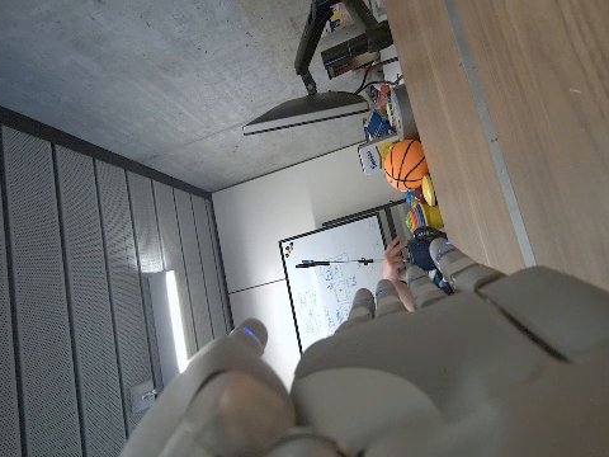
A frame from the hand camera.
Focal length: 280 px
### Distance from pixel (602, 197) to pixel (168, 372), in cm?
~196.1 cm

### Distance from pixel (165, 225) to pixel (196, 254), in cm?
~31.7 cm

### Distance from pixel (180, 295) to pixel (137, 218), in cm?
~53.2 cm

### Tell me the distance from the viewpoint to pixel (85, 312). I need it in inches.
Pixel (85, 312) sits about 55.5 in away.

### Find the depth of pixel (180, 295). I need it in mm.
That's 1998 mm.

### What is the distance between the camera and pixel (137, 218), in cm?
Approximately 185.2 cm.

